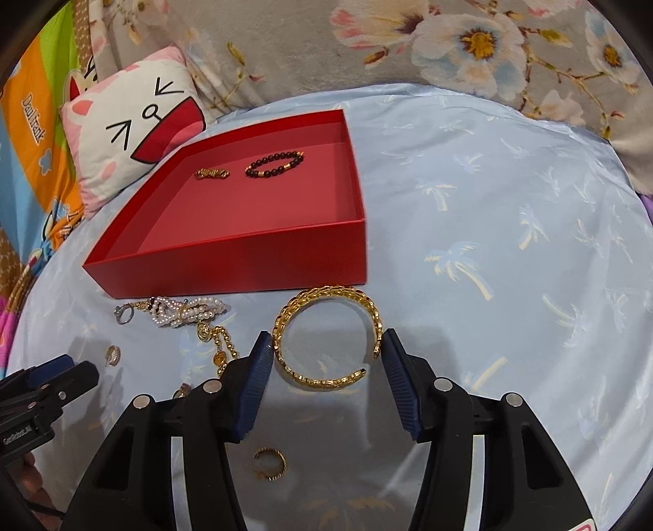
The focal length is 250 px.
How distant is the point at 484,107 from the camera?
301 millimetres

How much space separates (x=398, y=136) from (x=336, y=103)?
15.5 centimetres

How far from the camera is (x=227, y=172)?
0.952 ft

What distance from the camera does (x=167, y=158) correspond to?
0.406 meters

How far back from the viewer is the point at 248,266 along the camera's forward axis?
0.144 m

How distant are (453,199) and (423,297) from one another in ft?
0.374

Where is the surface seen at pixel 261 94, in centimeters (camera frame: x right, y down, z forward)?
(-15.0, -40.7, 45.1)

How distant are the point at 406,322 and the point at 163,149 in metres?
0.551

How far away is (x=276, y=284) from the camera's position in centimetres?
15.8

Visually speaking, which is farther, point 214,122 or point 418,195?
point 214,122

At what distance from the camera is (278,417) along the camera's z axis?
113 mm

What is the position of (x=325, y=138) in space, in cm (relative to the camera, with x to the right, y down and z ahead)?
(-0.4, -18.1, 30.1)

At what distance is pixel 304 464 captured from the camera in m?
0.095

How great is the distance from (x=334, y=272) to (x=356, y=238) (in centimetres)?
2.9

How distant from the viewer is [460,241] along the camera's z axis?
0.171 metres

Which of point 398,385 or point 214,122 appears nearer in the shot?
point 398,385

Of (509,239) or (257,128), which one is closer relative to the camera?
(509,239)
